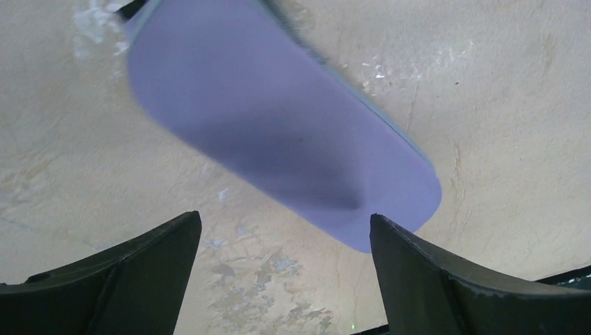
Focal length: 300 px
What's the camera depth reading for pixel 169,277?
0.112 meters
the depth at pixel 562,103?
0.207 meters
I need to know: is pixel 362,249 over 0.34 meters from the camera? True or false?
False
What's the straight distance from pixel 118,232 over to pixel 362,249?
0.195 meters
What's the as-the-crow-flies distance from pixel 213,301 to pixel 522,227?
0.296 meters
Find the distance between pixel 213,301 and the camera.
0.280 meters
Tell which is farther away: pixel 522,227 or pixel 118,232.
Pixel 522,227
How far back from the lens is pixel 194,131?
0.185 meters
